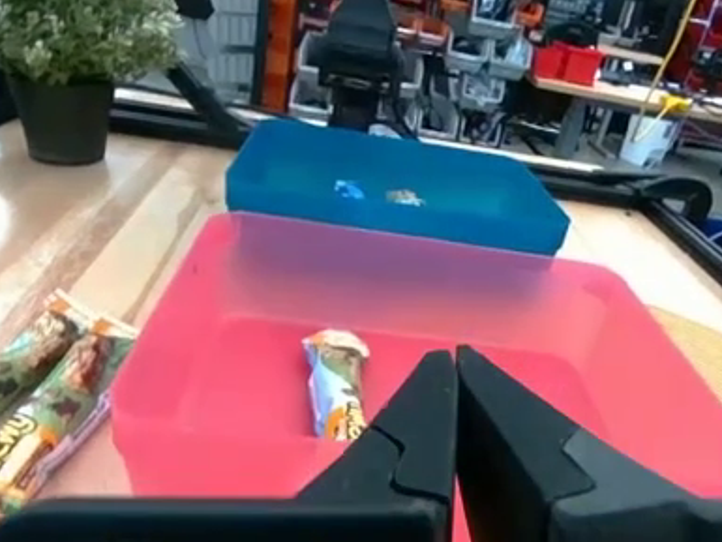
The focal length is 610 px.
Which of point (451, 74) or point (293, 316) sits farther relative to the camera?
point (451, 74)

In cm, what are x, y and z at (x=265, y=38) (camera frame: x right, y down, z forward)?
(-39.5, -96.5, 253.0)

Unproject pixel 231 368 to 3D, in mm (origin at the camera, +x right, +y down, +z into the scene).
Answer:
(-72, 54, 342)

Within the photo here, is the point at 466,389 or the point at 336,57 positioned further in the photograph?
the point at 336,57

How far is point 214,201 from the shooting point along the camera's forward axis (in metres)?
0.554

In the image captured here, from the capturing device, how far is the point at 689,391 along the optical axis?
0.910ft

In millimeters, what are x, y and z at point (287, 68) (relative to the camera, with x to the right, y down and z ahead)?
(-306, -852, 2564)

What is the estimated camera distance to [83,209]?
0.495 metres

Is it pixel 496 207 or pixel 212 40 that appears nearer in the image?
pixel 496 207

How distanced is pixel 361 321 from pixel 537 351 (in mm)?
120

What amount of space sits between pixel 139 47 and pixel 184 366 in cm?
31.8

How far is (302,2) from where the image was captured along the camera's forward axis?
242.6 cm

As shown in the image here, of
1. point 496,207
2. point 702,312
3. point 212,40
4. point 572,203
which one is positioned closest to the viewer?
point 702,312

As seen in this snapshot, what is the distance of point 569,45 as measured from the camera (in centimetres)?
223.4

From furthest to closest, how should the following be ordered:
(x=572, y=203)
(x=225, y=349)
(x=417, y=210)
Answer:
(x=572, y=203) > (x=417, y=210) > (x=225, y=349)

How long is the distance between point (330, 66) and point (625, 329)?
0.433 m

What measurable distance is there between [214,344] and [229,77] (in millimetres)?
2554

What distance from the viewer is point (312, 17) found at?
7.959ft

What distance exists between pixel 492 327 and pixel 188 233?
250 mm

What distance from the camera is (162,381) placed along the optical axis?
28.5 cm

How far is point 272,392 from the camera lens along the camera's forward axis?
1.076 feet

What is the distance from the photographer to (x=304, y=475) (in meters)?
0.218

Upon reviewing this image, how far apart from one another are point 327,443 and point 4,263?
11.87 inches
